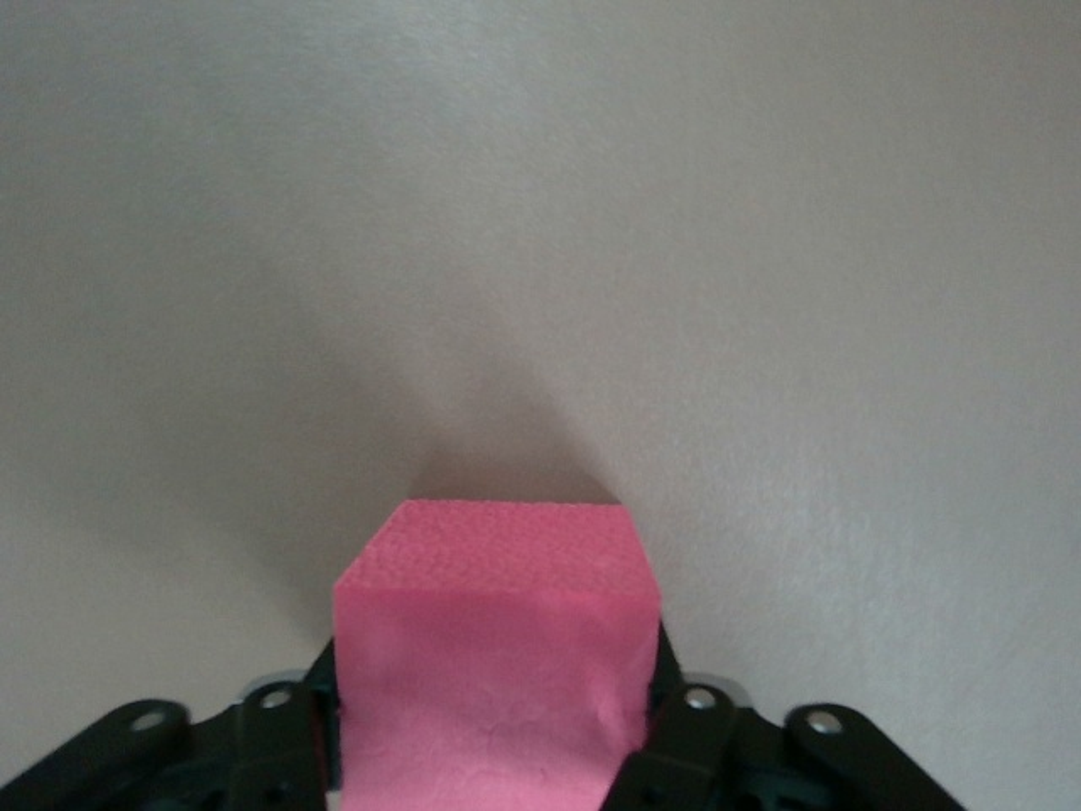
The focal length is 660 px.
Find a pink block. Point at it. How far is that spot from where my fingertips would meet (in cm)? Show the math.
Where the fingertips would meet: pixel (504, 660), depth ≈ 16.4 cm
Pink block: pixel (497, 624), depth ≈ 11.8 cm
Forward = object depth - fingertip depth = 11.8 - 16.4 = -4.6 cm
Right of the fingertips ≈ 0.2 cm
Down from the fingertips ≈ -2.4 cm
Distance = √(forward² + right² + down²) = √((-4.6)² + 0.2² + (-2.4)²) = 5.2 cm
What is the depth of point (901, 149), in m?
0.164
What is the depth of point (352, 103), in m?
0.161
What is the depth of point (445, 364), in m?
0.170
